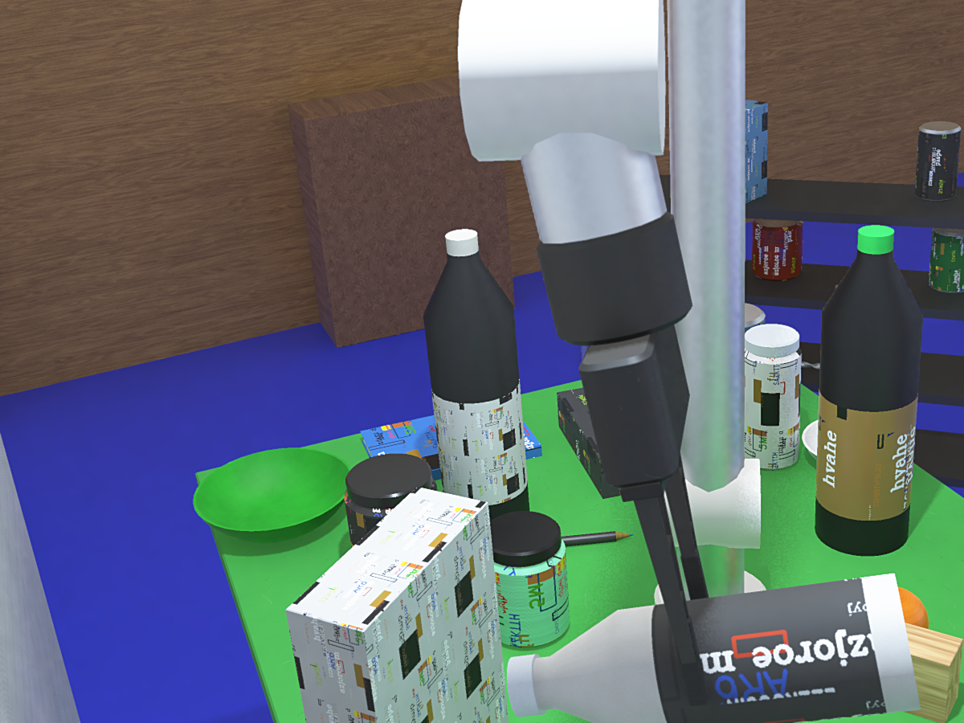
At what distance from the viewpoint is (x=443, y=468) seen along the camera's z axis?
129.0 cm

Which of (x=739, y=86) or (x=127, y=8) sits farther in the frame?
(x=127, y=8)

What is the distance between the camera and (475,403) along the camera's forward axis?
123.3 centimetres

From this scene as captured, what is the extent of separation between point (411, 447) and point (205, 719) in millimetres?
1145

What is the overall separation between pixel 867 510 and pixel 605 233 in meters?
0.742

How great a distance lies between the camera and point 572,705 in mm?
630

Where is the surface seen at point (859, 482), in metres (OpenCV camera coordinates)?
(0.349, 0.112, 1.186)

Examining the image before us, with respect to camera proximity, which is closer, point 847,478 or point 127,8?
point 847,478

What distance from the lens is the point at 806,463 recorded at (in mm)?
1380

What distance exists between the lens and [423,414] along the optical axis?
3.388 metres

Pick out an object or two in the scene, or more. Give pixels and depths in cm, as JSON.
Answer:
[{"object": "jar", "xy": [529, 578], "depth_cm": 109.8}]

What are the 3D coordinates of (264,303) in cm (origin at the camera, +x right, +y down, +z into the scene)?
(-66.4, -17.8, 391.8)

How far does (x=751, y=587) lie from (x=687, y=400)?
551 mm

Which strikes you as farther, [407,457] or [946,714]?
[407,457]

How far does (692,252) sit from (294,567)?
1.767 ft

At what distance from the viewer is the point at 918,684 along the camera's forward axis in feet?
3.296

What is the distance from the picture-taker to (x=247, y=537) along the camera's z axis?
4.210 feet

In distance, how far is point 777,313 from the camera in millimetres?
3780
